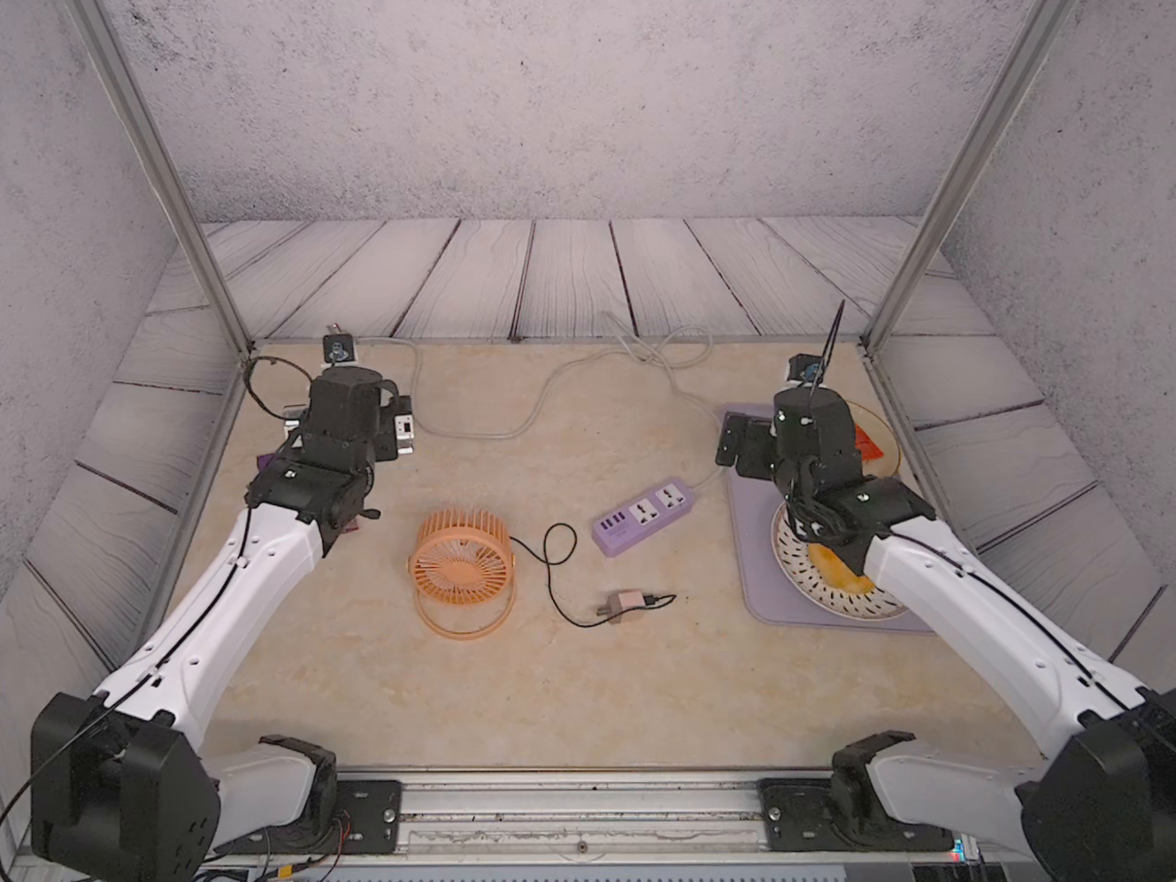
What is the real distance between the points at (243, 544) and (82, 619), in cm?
48.6
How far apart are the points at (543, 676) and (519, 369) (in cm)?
53.7
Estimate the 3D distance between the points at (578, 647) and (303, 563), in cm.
46.0
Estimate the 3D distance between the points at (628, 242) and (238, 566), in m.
0.821
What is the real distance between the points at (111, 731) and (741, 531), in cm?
79.8
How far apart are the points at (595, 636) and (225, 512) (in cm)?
58.2
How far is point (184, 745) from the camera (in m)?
0.400
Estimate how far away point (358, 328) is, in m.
1.259
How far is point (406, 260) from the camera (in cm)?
113.3
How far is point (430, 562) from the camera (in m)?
0.839
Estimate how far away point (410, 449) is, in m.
0.772
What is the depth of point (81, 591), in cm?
82.5
